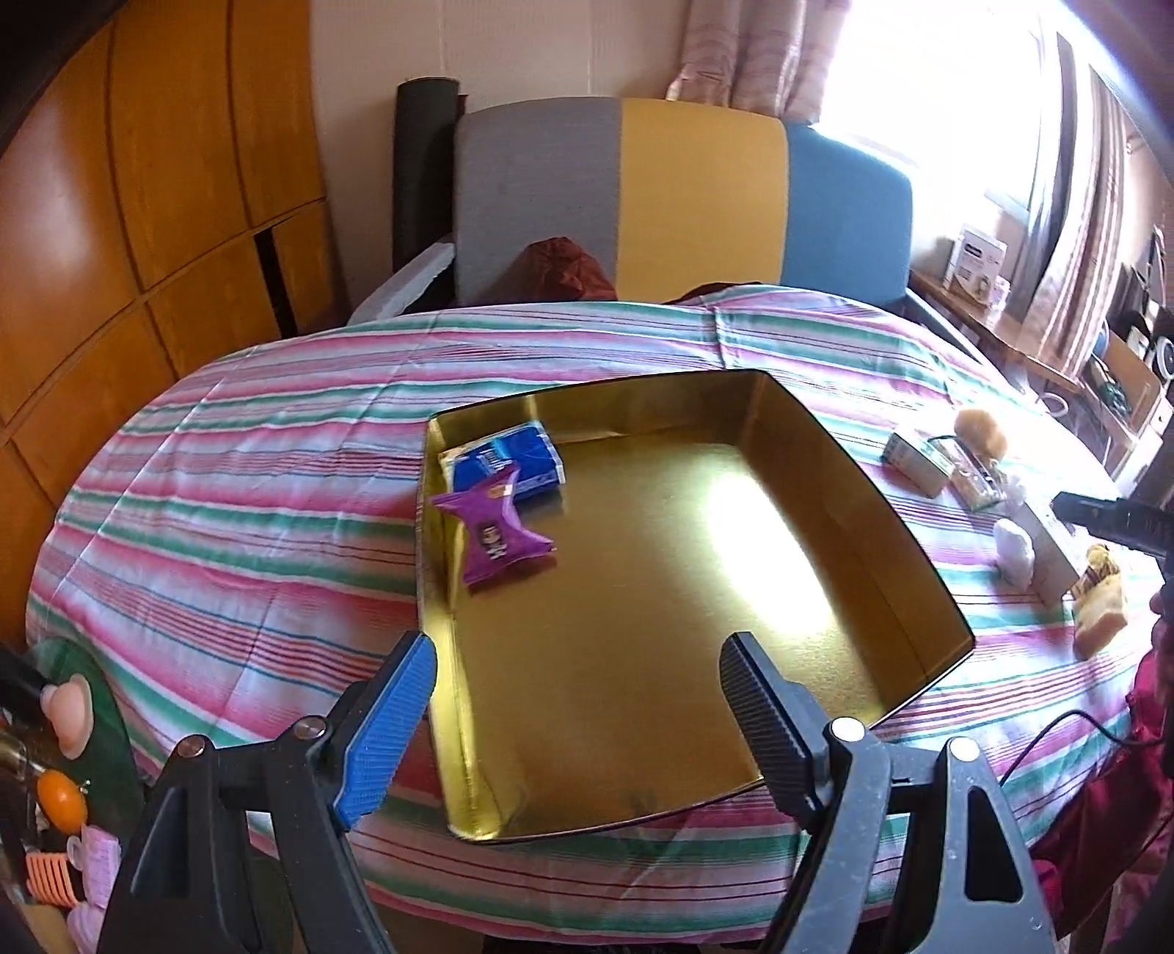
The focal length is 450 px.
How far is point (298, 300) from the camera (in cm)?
95.8
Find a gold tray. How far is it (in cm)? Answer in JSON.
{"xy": [711, 511], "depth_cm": 31.3}
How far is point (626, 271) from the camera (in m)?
0.922
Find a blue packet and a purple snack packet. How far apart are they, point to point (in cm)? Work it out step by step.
Blue packet: pixel (527, 445), depth ≈ 30.7 cm
Purple snack packet: pixel (499, 541), depth ≈ 26.2 cm
Gap in the image plane ≈ 6.4 cm
Depth gap = 30.7 - 26.2 = 4.5 cm
Distance = √(gap in the image plane² + depth gap²) = √(6.4² + 4.5²) = 7.8 cm
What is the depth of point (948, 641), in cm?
18.8
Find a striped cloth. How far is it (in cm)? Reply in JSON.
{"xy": [230, 551], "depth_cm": 29.2}
